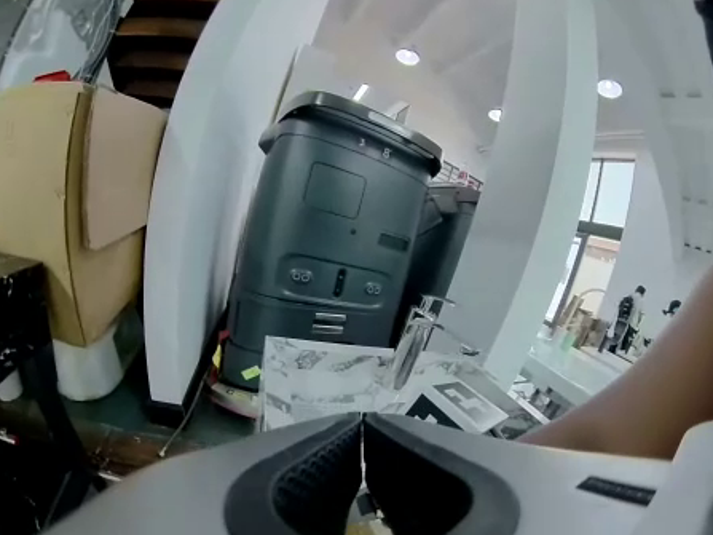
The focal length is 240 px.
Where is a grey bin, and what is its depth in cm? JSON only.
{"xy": [337, 227], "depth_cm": 65.1}
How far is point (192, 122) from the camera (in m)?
0.388
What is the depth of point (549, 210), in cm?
48.7
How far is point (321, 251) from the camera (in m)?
0.658
